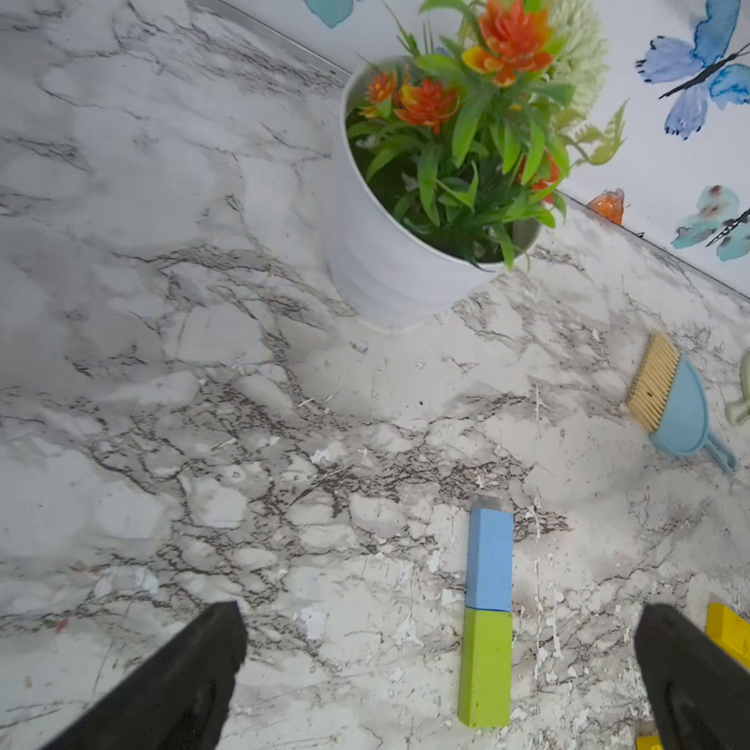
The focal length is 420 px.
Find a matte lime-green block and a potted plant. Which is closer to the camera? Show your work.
Matte lime-green block: at (484, 701), depth ≈ 26.2 cm
Potted plant: at (462, 129), depth ≈ 15.4 cm
Compare the depths: 15.4 < 26.2
Answer: potted plant
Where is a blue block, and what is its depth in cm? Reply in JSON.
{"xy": [492, 524], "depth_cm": 29.8}
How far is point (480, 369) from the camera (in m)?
0.352
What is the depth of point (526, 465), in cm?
34.6
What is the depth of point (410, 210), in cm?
21.5
